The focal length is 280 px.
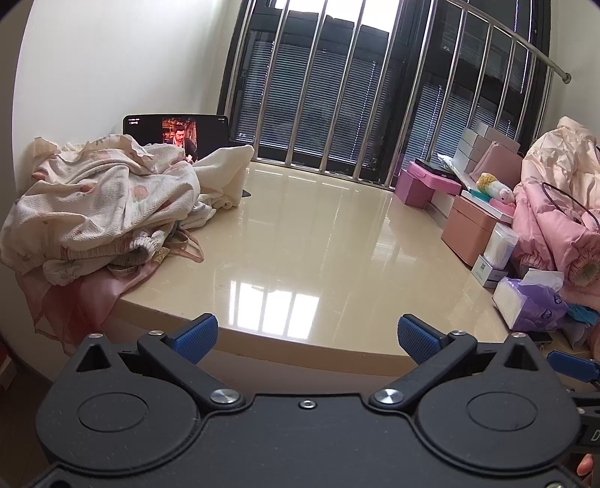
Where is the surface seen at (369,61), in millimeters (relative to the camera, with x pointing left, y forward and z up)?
(-225, 852, 687)

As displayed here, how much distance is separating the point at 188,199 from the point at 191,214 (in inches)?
2.78

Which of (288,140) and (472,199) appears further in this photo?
(288,140)

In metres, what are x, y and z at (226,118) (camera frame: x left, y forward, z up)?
(0.217, 0.667, 0.341)

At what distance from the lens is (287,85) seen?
2.971 feet

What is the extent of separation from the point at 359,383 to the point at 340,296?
125mm

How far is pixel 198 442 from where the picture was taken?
4.4 centimetres

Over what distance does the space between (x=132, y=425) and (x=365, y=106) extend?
1091 millimetres

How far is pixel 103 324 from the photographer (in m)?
0.290

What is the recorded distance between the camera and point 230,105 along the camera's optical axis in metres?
0.911

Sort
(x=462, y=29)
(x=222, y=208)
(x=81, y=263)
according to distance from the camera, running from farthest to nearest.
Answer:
(x=462, y=29)
(x=222, y=208)
(x=81, y=263)

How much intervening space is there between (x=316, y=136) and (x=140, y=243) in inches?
32.55

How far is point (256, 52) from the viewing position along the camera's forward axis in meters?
0.862

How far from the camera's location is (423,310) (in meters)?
0.400

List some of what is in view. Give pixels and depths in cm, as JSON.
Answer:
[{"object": "glossy beige stone worktop", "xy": [319, 240], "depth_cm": 53.2}, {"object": "wall", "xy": [168, 69], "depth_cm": 60.8}]

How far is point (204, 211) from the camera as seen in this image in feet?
1.543

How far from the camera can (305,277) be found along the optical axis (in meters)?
0.414

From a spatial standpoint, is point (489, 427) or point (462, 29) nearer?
point (489, 427)
